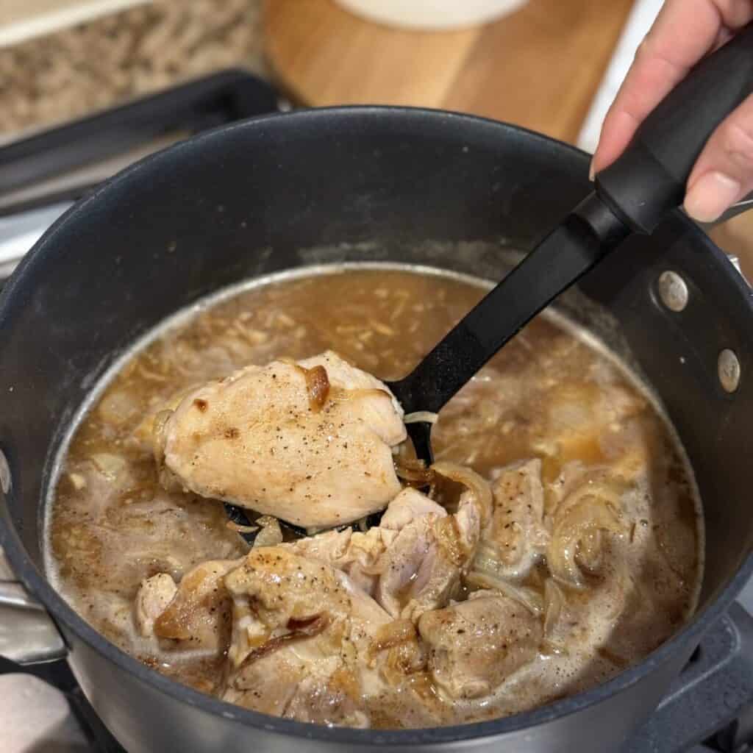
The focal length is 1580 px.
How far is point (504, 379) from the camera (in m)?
0.699
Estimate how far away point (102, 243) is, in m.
0.651
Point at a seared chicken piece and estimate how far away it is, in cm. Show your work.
Position in the image: (287, 442)
Edges: (156, 437), (400, 442)
Span in the image = sqrt((400 - 156)**2 + (442 - 437)**2) = 244 px
Actual span ~ 9.3 cm
Depth = focal length * actual span / span in the image = 1580 * 9.3 / 244 = 60.2 cm
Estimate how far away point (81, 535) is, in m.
0.633
